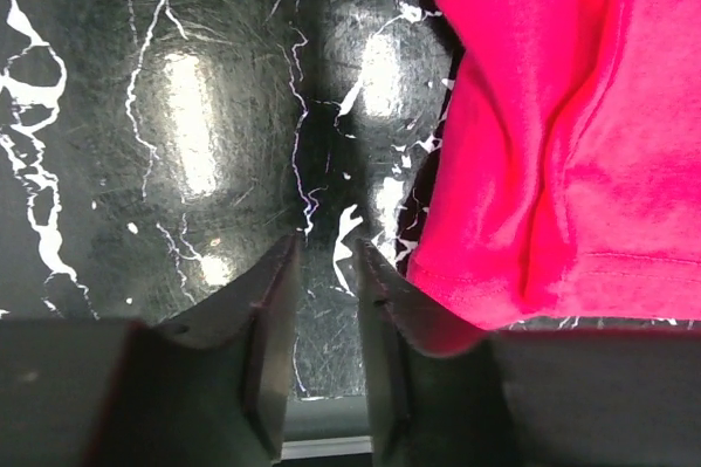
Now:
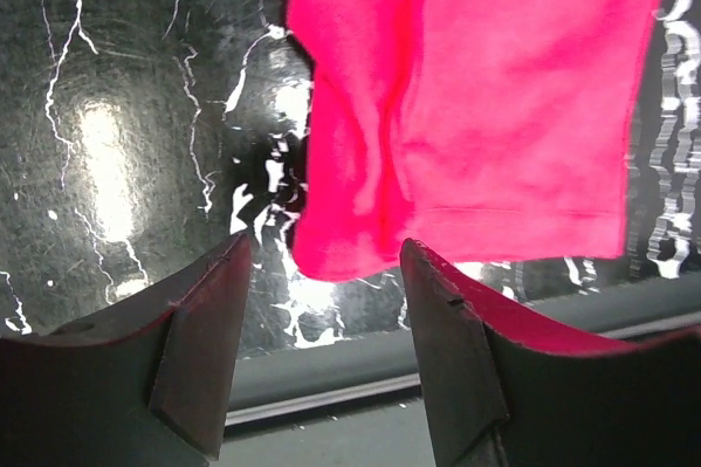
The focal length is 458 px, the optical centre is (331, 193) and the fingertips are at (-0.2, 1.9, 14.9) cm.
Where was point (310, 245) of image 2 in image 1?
[428, 283]
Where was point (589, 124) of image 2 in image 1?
out of view
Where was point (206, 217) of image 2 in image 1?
[306, 241]
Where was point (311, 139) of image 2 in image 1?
[443, 154]
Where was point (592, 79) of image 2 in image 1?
out of view
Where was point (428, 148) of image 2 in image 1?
[601, 176]
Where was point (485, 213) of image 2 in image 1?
[666, 264]
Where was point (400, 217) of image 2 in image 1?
[554, 263]
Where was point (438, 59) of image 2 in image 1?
[640, 58]
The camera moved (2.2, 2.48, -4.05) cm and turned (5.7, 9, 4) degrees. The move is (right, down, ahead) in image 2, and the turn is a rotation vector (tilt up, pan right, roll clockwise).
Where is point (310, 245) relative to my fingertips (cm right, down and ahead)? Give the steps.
Match in image 1: (428, 283)
Lens distortion: small
With the camera's turn undone = (428, 283) rotated by (-5.7, -9, -4) degrees = (364, 324)
Parallax in y = 324 - 245 = 79 px
Pixels from centre = 324 - 193 = 131 px
Depth = (focal length × move down - pixels from centre × move ahead) / parallax = (458 × 2.48 - 131 × (-4.05)) / 79 = (1135.84 - (-530.55)) / 79 = 1666.39 / 79 = 21.1 cm
Right of the camera = (x - centre x) × depth / focal length = (310 - 331) × 21.1 / 458 = -1.0 cm
Down from the camera = (y - centre y) × depth / focal length = (245 - 193) × 21.1 / 458 = 2.4 cm
From the fingertips = (right, down, depth) - fingertips = (-1.0, 2.4, 21.1) - (-0.2, 1.9, 14.9) = (-0.8, 0.5, 6.2) cm
Between the fingers? no
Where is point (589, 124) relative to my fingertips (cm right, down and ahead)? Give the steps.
Match in image 1: out of view, so can't triangulate
Depth by eye ≈ 21.8 cm
Right of the camera = (x - centre x) × depth / focal length = (589 - 331) × 21.8 / 458 = 12.3 cm
Down from the camera = (y - centre y) × depth / focal length = (124 - 193) × 21.8 / 458 = -3.3 cm
From the fingertips = (right, down, depth) - fingertips = (12.3, -3.3, 21.8) - (-0.2, 1.9, 14.9) = (12.5, -5.2, 6.9) cm
Between the fingers? no
